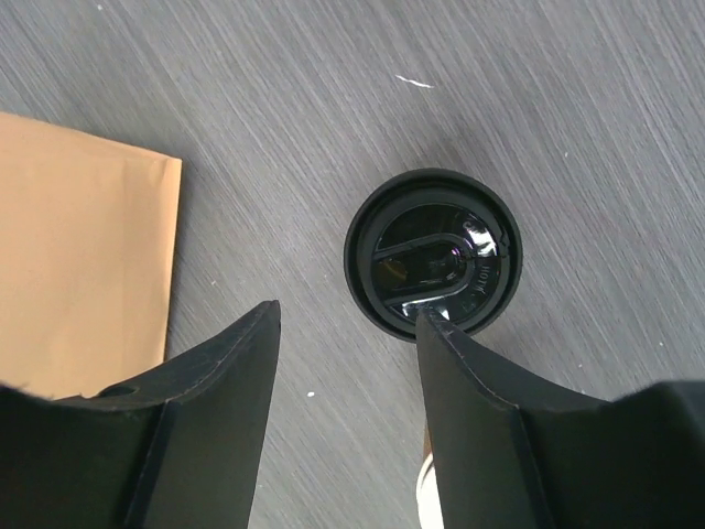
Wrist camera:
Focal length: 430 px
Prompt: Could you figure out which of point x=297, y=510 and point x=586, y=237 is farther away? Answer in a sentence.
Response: Point x=297, y=510 sits farther back.

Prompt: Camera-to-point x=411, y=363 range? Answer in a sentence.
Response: I'd say 12.9 inches.

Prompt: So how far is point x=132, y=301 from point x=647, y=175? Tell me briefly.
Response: 14.5 inches or so.

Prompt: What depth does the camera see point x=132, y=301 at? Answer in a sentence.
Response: It's roughly 12.3 inches from the lens.

